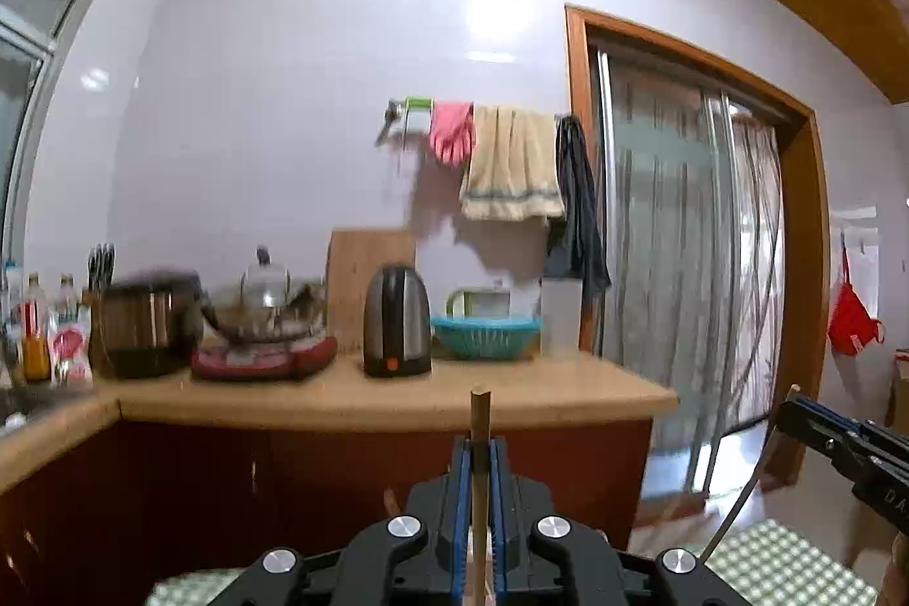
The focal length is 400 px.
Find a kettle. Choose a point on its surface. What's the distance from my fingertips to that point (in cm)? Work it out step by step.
Where the fingertips would meet: at (478, 455), depth ~ 13.1 cm
Kettle: at (396, 334), depth ~ 78.3 cm
Ahead = object depth - fingertip depth = 78.3 - 13.1 = 65.2 cm
Right of the fingertips ~ -16.6 cm
Down from the fingertips ~ -6.7 cm
Distance = sqrt(ahead**2 + right**2 + down**2) = sqrt(65.2**2 + (-16.6)**2 + (-6.7)**2) = 67.6 cm
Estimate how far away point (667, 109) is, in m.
1.467
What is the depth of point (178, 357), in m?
0.745
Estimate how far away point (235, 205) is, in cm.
103.9
